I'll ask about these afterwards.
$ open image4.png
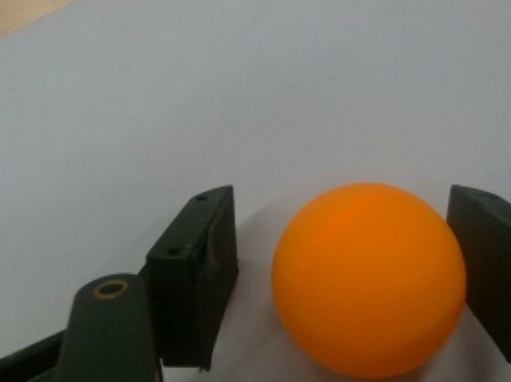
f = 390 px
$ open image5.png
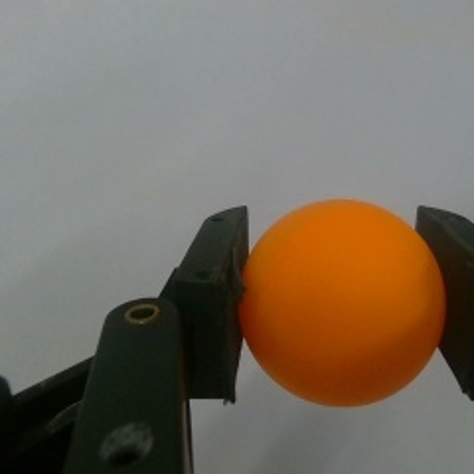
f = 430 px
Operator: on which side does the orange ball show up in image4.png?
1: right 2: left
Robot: 1
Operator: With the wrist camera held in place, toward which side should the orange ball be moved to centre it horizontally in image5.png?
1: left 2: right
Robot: 1
